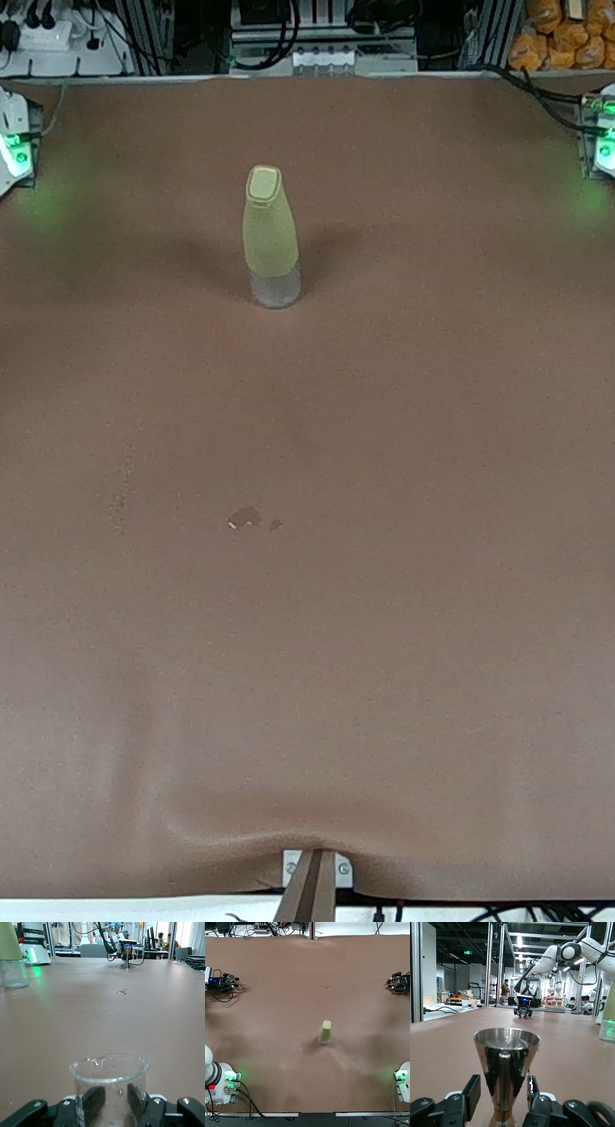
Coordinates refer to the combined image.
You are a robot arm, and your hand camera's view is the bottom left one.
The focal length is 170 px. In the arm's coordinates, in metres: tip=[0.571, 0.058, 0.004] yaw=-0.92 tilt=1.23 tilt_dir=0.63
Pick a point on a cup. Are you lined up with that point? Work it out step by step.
Cup: at (109, 1079)
Where the gripper would land if lowered vertically: (116, 1085)
Offset right in the image ≈ -0.004 m
Offset up in the image ≈ -0.036 m, ignoring height (the point only appears above the landing spot because of the viewpoint)
Image right, in the arm's axes = (cos(yaw), sin(yaw)) = (cos(-0.92), sin(-0.92)) = (0.606, -0.796)
Image up, in the arm's axes = (-sin(yaw), cos(yaw)) = (0.796, 0.606)
Move = offset right · image right + offset up · image up = -0.004 · (0.606, -0.796) + (-0.036) · (0.796, 0.606) = (-0.031, -0.019) m
Goal = tip + move = (0.571, 0.058) + (-0.031, -0.019) = (0.540, 0.039) m
Distance to move = √((-0.031)² + (-0.019)²) = 0.036 m
Lined up (within 0.02 m)? 0.036 ≥ 0.02, so no
